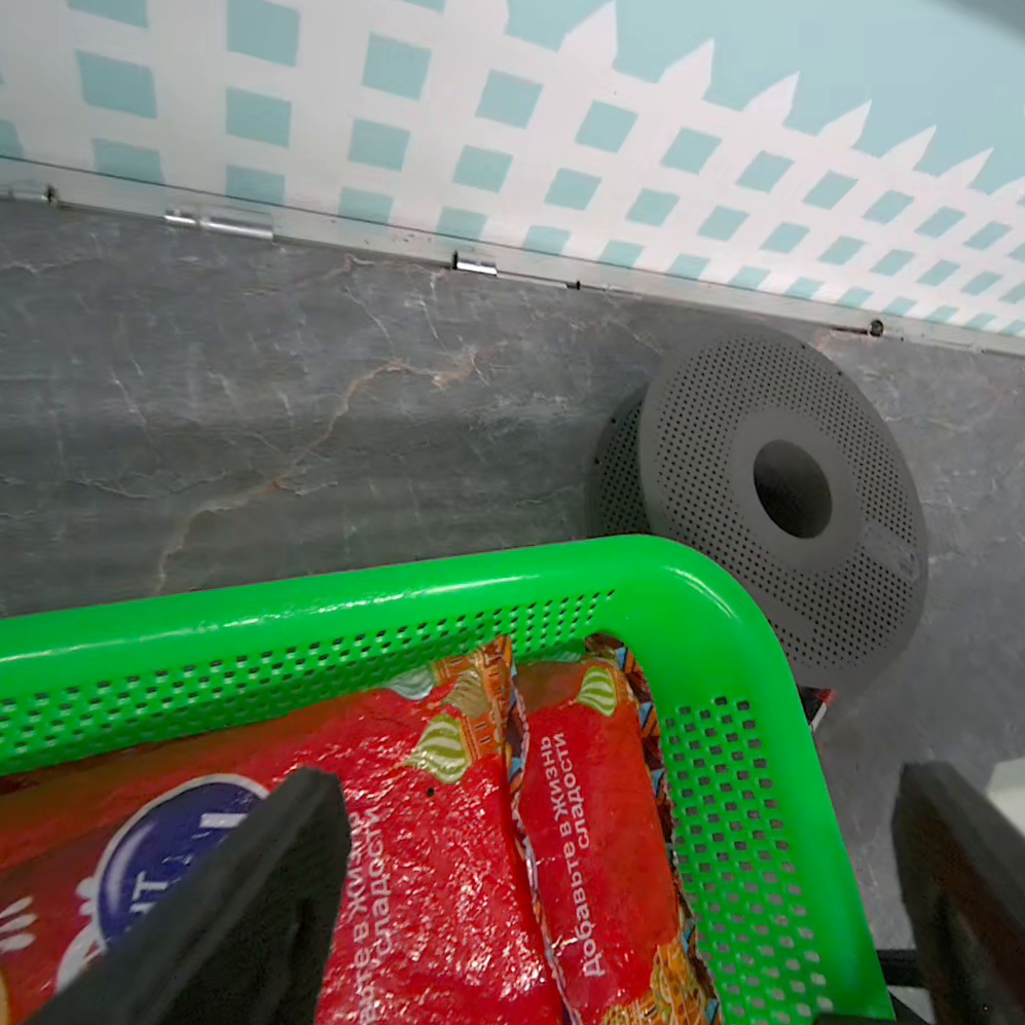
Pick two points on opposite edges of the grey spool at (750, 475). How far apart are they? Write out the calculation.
Actual size ≈ 19.8 cm
Edges: (637, 394), (924, 599)
Apparent size = √((924 - 637)² + (599 - 394)²) = 353 px
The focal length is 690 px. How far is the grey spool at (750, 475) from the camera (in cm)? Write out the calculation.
Distance = focal length × actual size / apparent size = 690 × 19.8 / 353 = 38.7 cm
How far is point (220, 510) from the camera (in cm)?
31.3
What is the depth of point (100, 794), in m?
0.211
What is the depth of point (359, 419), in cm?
35.9
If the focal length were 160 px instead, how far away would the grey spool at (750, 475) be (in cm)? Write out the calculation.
Distance = focal length × actual size / apparent size = 160 × 19.8 / 353 = 9.0 cm
